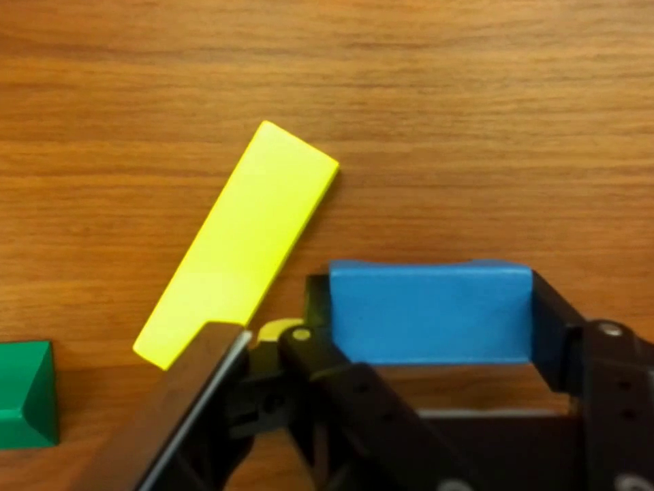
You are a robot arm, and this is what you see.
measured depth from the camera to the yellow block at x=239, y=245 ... 17.0 cm.
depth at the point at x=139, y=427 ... 9.0 cm.
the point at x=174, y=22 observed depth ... 18.5 cm.
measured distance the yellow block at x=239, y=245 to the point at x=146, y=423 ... 8.5 cm.
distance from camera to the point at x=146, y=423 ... 9.1 cm.
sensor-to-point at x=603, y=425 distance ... 8.3 cm.
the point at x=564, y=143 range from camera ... 17.7 cm.
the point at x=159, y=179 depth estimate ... 18.8 cm.
